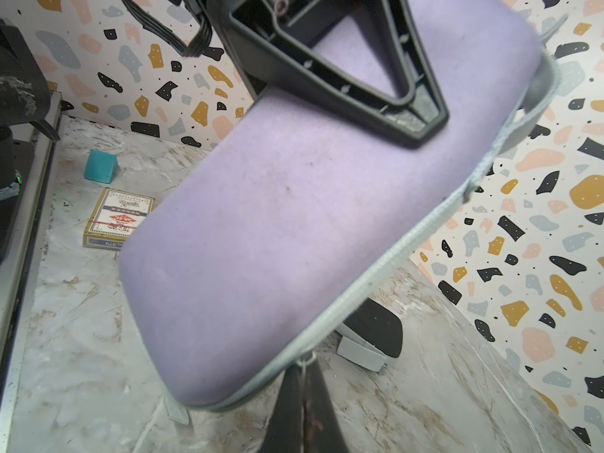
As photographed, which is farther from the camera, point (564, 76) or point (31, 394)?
point (564, 76)

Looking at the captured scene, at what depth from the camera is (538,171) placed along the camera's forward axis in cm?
52.5

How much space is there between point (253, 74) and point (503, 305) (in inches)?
27.01

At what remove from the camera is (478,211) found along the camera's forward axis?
1.974 ft

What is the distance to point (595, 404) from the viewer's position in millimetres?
457

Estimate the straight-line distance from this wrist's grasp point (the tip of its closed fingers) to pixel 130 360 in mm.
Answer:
203

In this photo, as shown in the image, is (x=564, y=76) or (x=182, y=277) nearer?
(x=182, y=277)

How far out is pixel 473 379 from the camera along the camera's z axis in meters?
0.427

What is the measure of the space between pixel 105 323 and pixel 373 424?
0.952 feet

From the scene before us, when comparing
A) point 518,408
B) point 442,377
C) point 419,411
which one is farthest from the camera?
point 518,408

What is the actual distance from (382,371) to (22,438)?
1.132 ft

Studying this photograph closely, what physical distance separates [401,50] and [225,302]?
0.324 ft

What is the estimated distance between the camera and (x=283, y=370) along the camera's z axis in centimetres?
8.5

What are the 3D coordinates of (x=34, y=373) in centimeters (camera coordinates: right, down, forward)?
(-19.7, 10.1, 18.8)

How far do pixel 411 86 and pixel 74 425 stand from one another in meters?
0.277

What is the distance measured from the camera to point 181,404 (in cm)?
8.1

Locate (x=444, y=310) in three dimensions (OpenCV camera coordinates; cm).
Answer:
(31.4, 17.2, 55.8)

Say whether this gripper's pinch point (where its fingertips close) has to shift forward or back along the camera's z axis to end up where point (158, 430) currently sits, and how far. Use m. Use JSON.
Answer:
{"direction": "forward", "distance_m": 0.100}

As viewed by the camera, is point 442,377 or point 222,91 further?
point 222,91

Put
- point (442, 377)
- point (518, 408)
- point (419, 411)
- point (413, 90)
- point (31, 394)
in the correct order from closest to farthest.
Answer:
point (413, 90), point (31, 394), point (419, 411), point (442, 377), point (518, 408)

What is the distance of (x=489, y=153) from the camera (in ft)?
0.286

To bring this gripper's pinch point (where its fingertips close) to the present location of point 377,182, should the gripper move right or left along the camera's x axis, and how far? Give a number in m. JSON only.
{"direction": "right", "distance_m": 0.024}

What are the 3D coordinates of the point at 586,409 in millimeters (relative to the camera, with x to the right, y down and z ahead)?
(519, 312, 465)

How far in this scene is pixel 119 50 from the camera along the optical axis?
1.598 ft

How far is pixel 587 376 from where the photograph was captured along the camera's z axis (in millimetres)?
465

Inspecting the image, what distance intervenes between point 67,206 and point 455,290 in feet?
2.491

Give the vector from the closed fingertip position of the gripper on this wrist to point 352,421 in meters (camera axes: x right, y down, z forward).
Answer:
(0.053, 0.145, 0.177)
